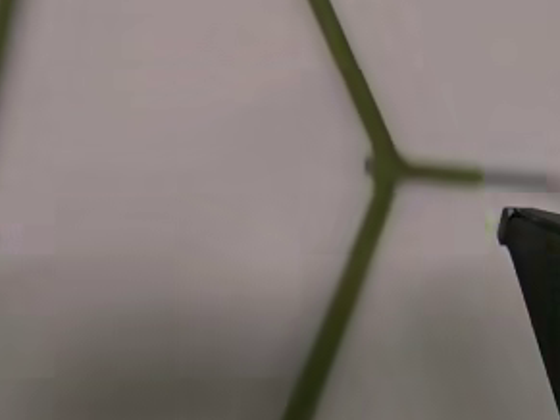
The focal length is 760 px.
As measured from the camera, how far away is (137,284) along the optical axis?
0.462 ft

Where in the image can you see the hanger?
(328, 26)

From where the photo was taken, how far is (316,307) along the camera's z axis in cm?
15.0

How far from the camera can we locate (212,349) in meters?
0.140

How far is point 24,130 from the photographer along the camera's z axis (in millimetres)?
152

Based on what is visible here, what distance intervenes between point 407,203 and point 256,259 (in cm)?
3.6

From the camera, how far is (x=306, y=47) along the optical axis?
0.596ft

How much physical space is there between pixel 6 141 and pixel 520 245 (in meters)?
0.099

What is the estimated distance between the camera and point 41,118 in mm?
154

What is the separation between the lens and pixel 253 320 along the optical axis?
14.5 centimetres

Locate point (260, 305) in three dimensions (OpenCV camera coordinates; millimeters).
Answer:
(-4, 18, 147)

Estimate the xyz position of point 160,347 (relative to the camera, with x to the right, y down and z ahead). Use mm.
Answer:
(-21, 25, 136)

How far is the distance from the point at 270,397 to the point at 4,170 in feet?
0.219

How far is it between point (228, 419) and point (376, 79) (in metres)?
0.087

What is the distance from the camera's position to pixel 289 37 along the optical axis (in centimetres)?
18.2
